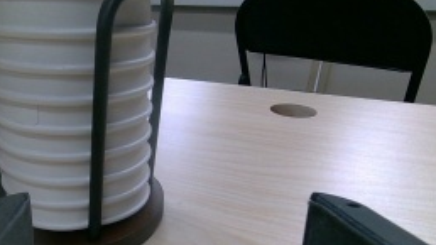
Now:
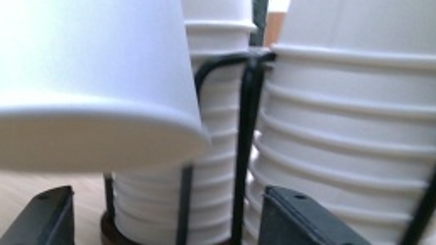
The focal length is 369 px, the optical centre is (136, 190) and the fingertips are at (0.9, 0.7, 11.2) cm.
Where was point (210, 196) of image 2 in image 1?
out of view
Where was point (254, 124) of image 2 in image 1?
out of view
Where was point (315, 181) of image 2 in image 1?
[28, 108]
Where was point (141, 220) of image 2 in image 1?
out of view
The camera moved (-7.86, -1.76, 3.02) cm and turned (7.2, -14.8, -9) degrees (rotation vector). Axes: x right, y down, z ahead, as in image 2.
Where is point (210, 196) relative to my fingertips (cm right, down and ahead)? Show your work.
In image 1: out of view, so can't triangulate
Estimated depth ≈ 22.1 cm
Right of the camera = (x - centre x) × depth / focal length = (210 - 136) × 22.1 / 369 = 4.4 cm
Down from the camera = (y - centre y) × depth / focal length = (196 - 190) × 22.1 / 369 = 0.4 cm
From the fingertips = (right, down, depth) - fingertips = (4.4, 0.4, 22.1) - (0.9, 0.7, 11.2) = (3.5, -0.3, 10.9) cm
Between the fingers? no
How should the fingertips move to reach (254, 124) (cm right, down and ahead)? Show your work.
In image 1: out of view, so can't triangulate
Estimated depth ≈ 17.1 cm
Right of the camera = (x - centre x) × depth / focal length = (254 - 136) × 17.1 / 369 = 5.5 cm
Down from the camera = (y - centre y) × depth / focal length = (124 - 190) × 17.1 / 369 = -3.1 cm
From the fingertips = (right, down, depth) - fingertips = (5.5, -3.1, 17.1) - (0.9, 0.7, 11.2) = (4.6, -3.8, 5.9) cm
Between the fingers? no
